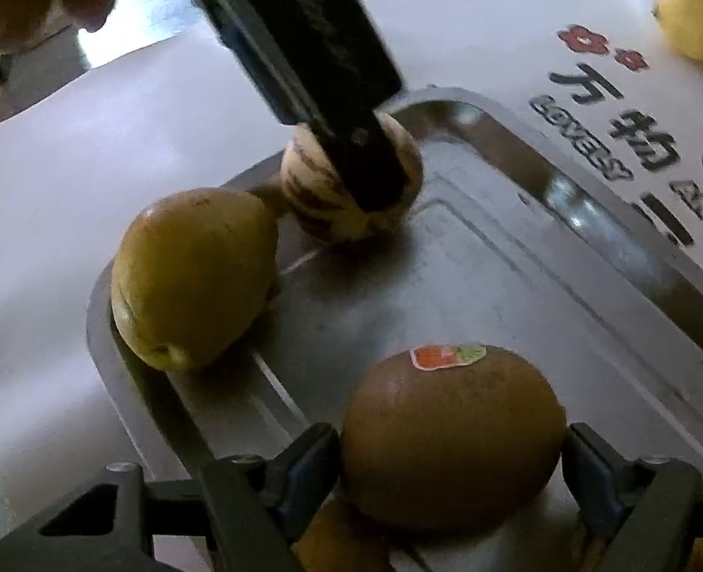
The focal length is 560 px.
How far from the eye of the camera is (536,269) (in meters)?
0.21

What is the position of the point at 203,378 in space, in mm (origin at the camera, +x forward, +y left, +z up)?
(201, 55, -33)

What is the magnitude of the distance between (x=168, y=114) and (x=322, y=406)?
7.26 inches

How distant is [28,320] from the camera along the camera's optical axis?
22.4cm

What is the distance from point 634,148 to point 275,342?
0.633ft

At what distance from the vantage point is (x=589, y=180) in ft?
0.72

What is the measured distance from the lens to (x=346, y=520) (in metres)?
0.15

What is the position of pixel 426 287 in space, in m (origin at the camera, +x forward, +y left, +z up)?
(0.213, -0.029, 0.000)

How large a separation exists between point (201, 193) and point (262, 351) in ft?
0.20

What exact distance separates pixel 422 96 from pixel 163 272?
15.2cm

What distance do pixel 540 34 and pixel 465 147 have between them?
116 millimetres

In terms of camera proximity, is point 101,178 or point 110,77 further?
point 110,77

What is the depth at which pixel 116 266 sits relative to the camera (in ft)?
0.56

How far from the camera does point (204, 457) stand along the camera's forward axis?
0.18m

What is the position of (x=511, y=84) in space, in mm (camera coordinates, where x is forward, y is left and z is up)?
(276, -82, 107)

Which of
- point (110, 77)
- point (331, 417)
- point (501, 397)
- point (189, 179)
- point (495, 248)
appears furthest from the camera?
point (110, 77)

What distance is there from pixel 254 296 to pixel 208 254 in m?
0.02

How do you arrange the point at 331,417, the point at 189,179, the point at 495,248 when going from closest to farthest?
1. the point at 331,417
2. the point at 495,248
3. the point at 189,179

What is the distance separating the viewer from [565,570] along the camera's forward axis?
153mm

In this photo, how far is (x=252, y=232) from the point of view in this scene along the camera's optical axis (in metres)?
0.19

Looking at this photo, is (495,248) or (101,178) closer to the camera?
(495,248)

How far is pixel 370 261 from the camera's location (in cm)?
22.1

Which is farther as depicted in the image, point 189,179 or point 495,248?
point 189,179
